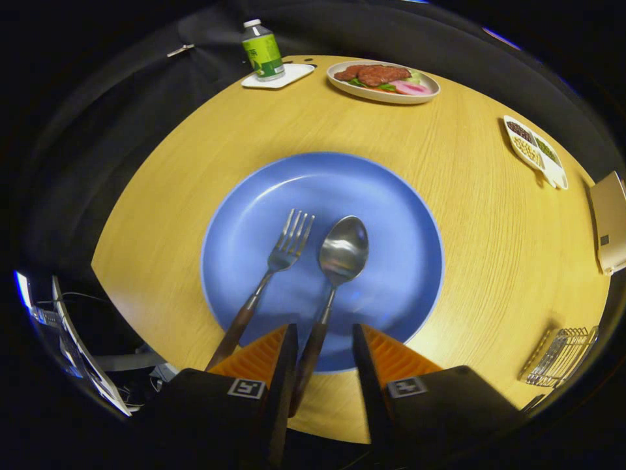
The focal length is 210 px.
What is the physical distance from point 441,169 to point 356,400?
11.44 inches

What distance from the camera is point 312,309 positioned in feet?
0.543

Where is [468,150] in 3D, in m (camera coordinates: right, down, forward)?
(0.208, -0.136, 0.213)

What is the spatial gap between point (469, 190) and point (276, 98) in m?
0.347

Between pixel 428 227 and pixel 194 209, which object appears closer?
pixel 428 227

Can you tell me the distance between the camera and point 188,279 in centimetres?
20.1

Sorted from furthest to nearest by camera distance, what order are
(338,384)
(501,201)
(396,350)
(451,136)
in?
1. (451,136)
2. (501,201)
3. (338,384)
4. (396,350)

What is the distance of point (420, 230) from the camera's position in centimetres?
16.7

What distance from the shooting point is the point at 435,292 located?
0.138 m

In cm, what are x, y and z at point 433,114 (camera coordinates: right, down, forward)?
(18.4, -22.2, 24.6)

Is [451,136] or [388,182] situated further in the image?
[451,136]

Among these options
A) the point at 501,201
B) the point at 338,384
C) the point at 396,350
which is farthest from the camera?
the point at 501,201

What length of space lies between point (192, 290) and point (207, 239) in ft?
0.238

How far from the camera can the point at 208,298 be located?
0.159 meters

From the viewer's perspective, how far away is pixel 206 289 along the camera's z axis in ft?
0.533

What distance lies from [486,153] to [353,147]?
19.9cm

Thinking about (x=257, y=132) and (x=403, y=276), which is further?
(x=257, y=132)

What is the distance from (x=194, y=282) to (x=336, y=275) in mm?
150

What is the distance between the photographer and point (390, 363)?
82 millimetres

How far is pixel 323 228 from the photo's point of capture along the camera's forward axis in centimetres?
19.0

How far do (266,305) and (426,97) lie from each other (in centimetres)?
39.5

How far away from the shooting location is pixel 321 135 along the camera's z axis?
9.72 inches

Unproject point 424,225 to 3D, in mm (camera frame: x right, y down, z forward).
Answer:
(94, -10, 164)
